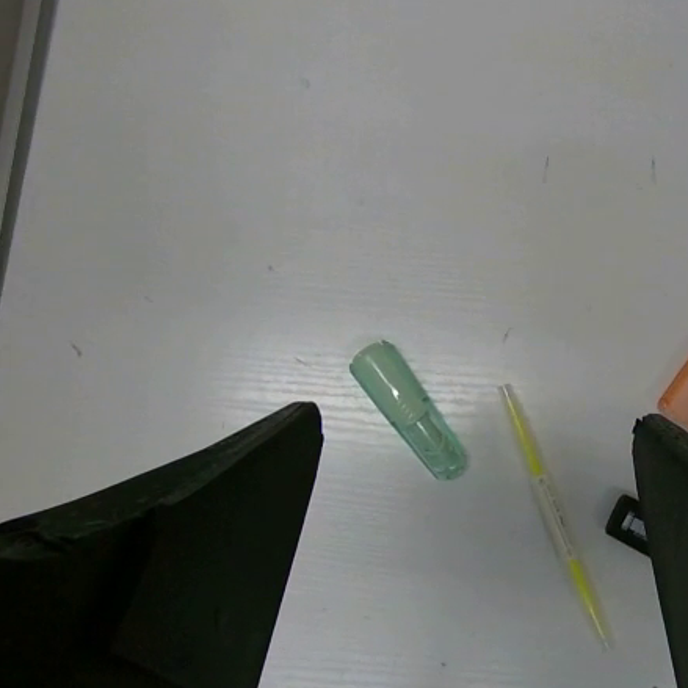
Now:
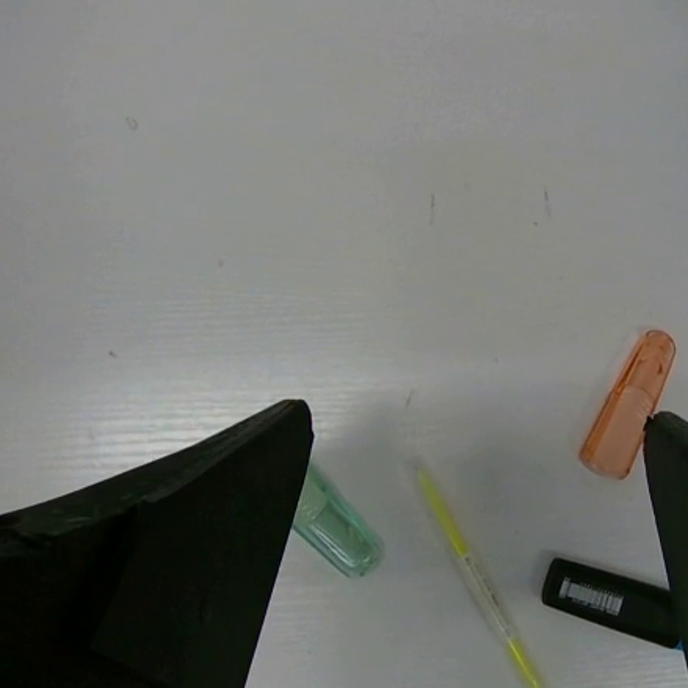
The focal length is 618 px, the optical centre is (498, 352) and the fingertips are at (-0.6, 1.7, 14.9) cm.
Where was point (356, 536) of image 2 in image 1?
[447, 445]
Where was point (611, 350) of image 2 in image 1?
out of view
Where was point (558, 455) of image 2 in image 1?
[639, 400]
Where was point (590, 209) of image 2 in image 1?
out of view
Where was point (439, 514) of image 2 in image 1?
[521, 437]
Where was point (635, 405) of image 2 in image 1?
out of view
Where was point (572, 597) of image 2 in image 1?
[634, 531]
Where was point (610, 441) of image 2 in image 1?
out of view
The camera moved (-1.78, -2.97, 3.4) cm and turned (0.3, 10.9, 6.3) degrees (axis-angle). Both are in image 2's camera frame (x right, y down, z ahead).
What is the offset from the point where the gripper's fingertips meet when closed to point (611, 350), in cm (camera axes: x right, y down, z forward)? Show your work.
Match in image 1: out of view, so can't triangulate
Depth by eye ≈ 34.0 cm
Right of the camera = (x − centre x) × depth / focal length = (611 − 498) × 34.0 / 618 = 6.2 cm
Down from the camera = (y − centre y) × depth / focal length = (350 − 352) × 34.0 / 618 = -0.1 cm
From the fingertips = (right, down, depth) − fingertips = (6.2, -0.1, 34.0) − (-0.6, 1.7, 14.9) = (6.8, -1.8, 19.1) cm
Between the fingers? no
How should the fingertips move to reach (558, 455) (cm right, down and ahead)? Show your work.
Match in image 1: (639, 400)
Lens distortion: small
Corrected for the turn = (639, 400) rotated by (-0.3, -10.9, -6.3) degrees = (524, 393)
Disparity in y = 393 − 455 = -62 px
Pixels from centre = 393 − 352 = 41 px
Depth = (focal length × move down − pixels from centre × move ahead) / disparity = (618 × (-2.97) − 41 × 3.4) / (-62) = (-1835.46 − 139.4) / (-62) = -1974.86 / (-62) = 31.9 cm
Right of the camera = (x − centre x) × depth / focal length = (558 − 498) × 31.9 / 618 = 3.1 cm
Down from the camera = (y − centre y) × depth / focal length = (455 − 352) × 31.9 / 618 = 5.3 cm
From the fingertips = (right, down, depth) − fingertips = (3.1, 5.3, 31.9) − (-0.6, 1.7, 14.9) = (3.7, 3.6, 17.0) cm
Between the fingers? no
